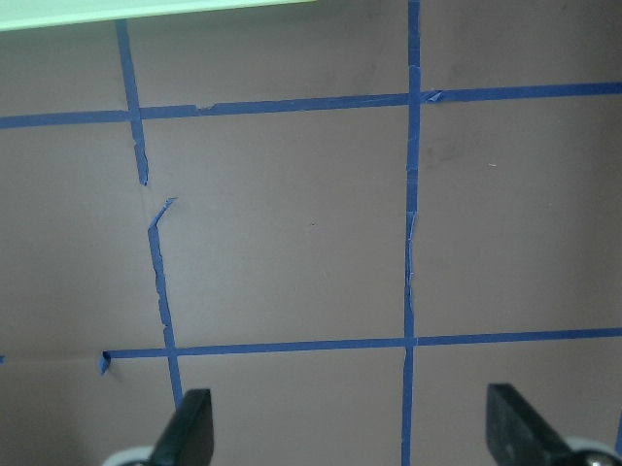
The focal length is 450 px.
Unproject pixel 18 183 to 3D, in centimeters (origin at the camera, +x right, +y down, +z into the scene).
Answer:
(-26.7, -4.6, 41.0)

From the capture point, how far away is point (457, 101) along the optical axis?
390 millimetres

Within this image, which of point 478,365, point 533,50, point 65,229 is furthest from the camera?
point 478,365

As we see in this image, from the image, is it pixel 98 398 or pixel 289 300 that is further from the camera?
pixel 98 398

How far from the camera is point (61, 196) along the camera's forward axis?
41.3cm

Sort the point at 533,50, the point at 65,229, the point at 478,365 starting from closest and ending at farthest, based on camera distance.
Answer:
the point at 533,50, the point at 65,229, the point at 478,365

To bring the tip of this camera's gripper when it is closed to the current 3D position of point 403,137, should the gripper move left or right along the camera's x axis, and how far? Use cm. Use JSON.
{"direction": "right", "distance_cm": 6.9}

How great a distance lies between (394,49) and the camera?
0.377 meters

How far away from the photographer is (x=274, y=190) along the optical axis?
41.3 cm

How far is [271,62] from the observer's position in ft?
1.247

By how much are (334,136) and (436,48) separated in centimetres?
11.1

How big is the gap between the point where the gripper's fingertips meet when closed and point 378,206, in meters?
0.275

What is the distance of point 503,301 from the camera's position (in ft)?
1.463

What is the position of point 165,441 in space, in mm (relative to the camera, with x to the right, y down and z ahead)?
(-37, 52, 114)

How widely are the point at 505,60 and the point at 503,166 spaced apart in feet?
0.296

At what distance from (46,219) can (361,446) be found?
0.398m

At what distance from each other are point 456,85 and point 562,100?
94mm

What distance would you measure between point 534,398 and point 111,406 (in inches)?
17.78

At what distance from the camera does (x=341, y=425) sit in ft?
1.605

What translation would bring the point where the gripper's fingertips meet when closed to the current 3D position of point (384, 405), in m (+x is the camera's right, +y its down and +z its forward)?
(0.065, 0.125, 0.321)

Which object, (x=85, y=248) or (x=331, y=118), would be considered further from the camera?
(x=85, y=248)

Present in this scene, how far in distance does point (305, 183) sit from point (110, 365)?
0.913ft

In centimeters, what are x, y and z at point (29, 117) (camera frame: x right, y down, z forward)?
(-24.7, -10.2, 39.3)

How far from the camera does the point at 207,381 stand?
47.2cm

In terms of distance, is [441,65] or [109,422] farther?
[109,422]

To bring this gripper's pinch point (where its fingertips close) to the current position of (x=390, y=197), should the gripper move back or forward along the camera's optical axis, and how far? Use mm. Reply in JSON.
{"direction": "forward", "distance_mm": 254}

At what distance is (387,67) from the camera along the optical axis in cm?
38.2
